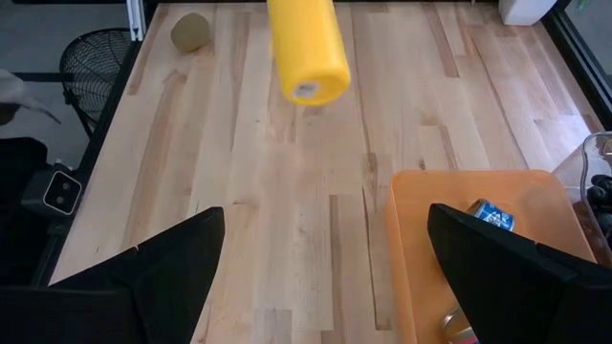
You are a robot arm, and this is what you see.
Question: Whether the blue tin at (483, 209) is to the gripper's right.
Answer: yes

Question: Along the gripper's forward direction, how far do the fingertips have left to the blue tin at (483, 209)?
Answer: approx. 17.0 centimetres

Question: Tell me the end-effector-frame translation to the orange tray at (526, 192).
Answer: right: 25.4 centimetres, down: 10.0 centimetres, forward: 23.9 centimetres

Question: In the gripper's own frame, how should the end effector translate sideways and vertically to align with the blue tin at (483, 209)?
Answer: right: 16.2 centimetres, down: 8.6 centimetres

